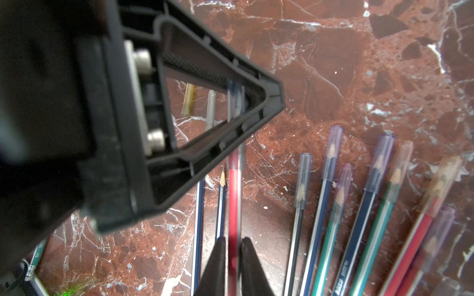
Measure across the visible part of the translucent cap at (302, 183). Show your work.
Physical size: about 4.6 cm
Edges: (299, 208), (306, 153)
Size in pixels = sqrt((306 - 299)^2 + (208 - 153)^2) = 55 px
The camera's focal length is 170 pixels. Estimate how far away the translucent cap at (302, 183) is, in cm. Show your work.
Distance = focal length * physical size / size in pixels = 170 * 4.6 / 55 = 14.2 cm
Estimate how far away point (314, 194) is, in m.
0.149
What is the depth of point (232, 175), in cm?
9.0
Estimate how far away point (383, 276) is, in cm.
12.7
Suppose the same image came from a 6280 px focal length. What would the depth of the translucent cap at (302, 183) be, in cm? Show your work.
Distance = focal length * physical size / size in pixels = 6280 * 4.6 / 55 = 525.2 cm
